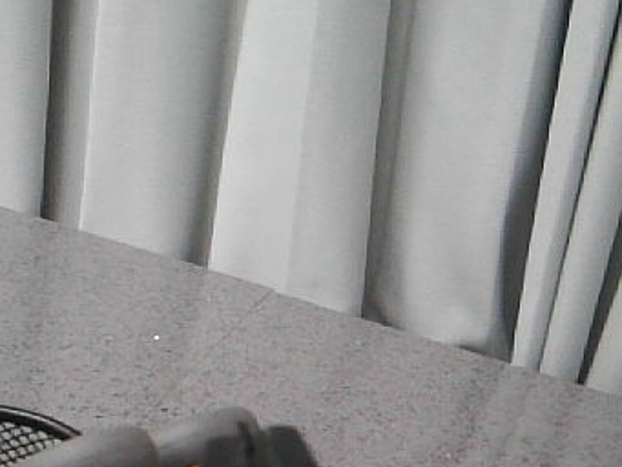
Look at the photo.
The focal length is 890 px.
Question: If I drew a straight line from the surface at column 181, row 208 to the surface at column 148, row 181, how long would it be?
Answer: Looks like 3.6cm.

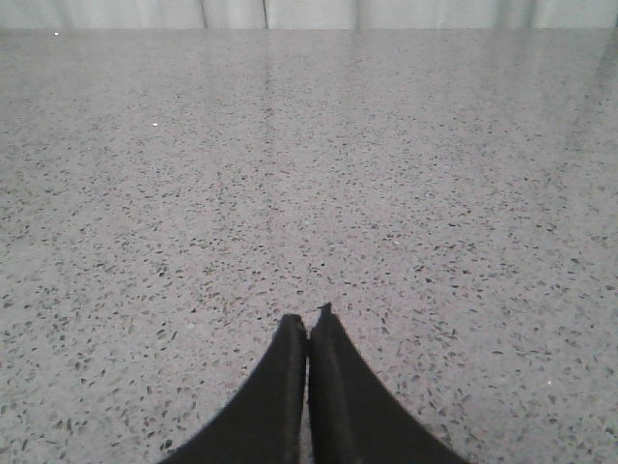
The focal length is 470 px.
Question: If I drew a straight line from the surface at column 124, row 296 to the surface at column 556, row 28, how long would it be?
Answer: Looks like 55.4cm.

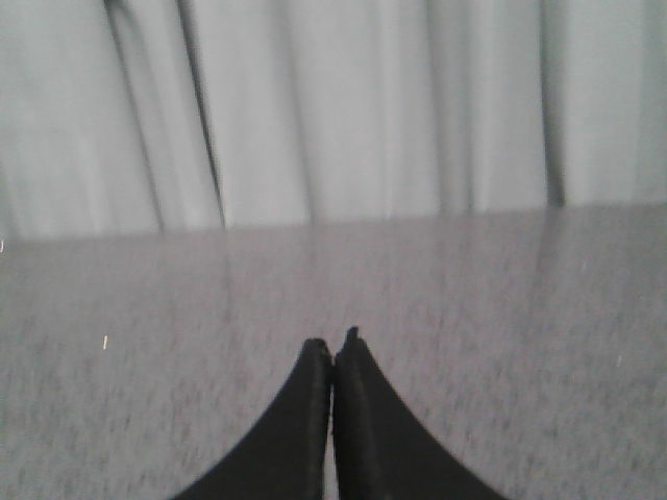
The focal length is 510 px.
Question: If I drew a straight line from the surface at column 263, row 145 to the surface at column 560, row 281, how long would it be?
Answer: Looks like 35.3cm.

